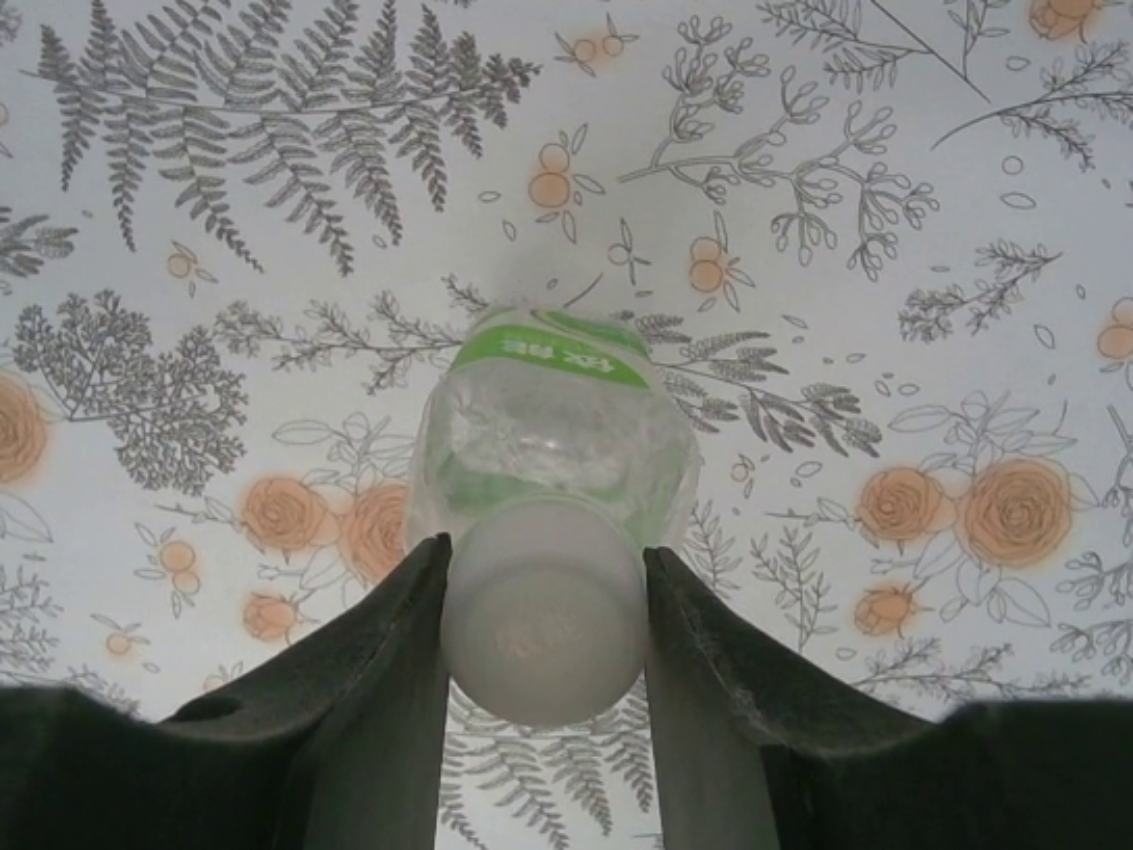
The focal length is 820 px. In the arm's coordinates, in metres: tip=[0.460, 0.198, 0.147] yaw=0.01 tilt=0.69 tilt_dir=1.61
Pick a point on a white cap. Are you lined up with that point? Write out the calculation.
White cap: at (545, 624)
Spot straight below the gripper: (549, 559)
Offset right in the picture ≈ 0.001 m
Offset up in the picture ≈ -0.004 m
Picture right, in the arm's axes = (cos(yaw), sin(yaw)) = (cos(0.01), sin(0.01)) = (1.000, 0.010)
Picture up, in the arm's axes = (-sin(yaw), cos(yaw)) = (-0.010, 1.000)
Move = offset right × picture right + offset up × picture up = 0.001 × (1.000, 0.010) + (-0.004) × (-0.010, 1.000) = (0.001, -0.004) m
New position = tip + move = (0.460, 0.198) + (0.001, -0.004) = (0.461, 0.194) m
Distance to move = √(0.001² + (-0.004)²) = 0.004 m
Lined up (within 0.02 m)? 0.004 < 0.02, so yes
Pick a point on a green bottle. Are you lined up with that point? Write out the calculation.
Green bottle: at (551, 427)
Spot straight below the gripper: (549, 559)
Offset right in the picture ≈ -0.001 m
Offset up in the picture ≈ 0.019 m
Picture right, in the arm's axes = (cos(yaw), sin(yaw)) = (cos(0.01), sin(0.01)) = (1.000, 0.010)
Picture up, in the arm's axes = (-sin(yaw), cos(yaw)) = (-0.010, 1.000)
Move = offset right × picture right + offset up × picture up = -0.001 × (1.000, 0.010) + 0.019 × (-0.010, 1.000) = (-0.001, 0.019) m
New position = tip + move = (0.460, 0.198) + (-0.001, 0.019) = (0.459, 0.217) m
Distance to move = √((-0.001)² + 0.019²) = 0.019 m
Lined up (within 0.02 m)? 0.019 < 0.02, so yes
